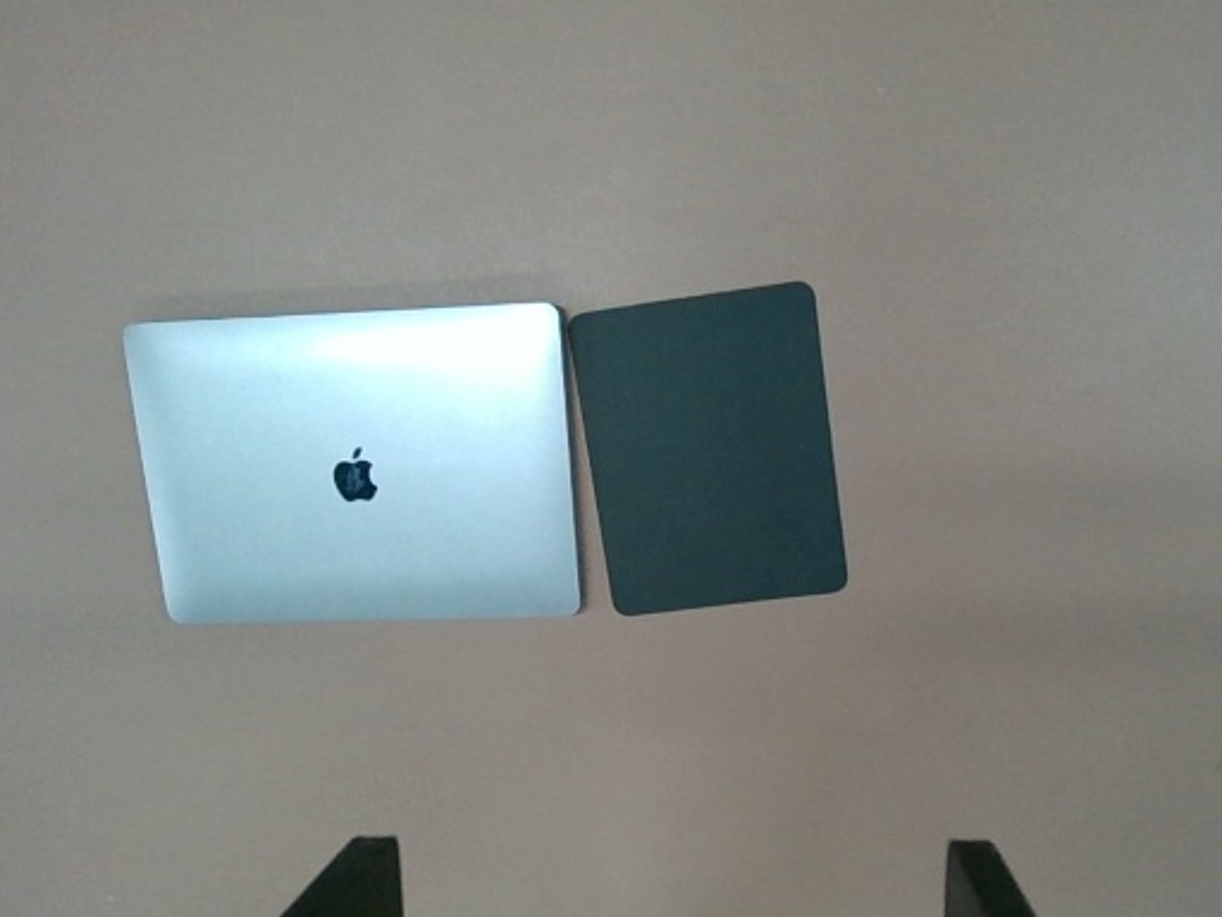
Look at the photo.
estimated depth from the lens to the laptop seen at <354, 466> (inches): 25
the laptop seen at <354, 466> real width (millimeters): 213
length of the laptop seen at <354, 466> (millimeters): 304
